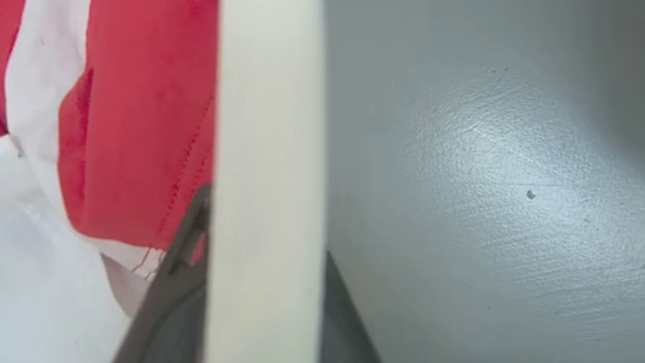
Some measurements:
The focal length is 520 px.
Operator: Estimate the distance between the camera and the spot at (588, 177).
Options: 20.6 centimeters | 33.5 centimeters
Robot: 33.5 centimeters
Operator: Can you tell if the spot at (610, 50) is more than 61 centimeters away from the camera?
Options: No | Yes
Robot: No
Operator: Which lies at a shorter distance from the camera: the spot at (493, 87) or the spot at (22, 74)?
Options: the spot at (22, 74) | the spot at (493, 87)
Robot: the spot at (22, 74)
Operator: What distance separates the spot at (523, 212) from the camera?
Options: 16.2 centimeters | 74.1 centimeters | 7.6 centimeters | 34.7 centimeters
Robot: 34.7 centimeters
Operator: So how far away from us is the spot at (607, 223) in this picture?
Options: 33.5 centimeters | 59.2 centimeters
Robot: 33.5 centimeters
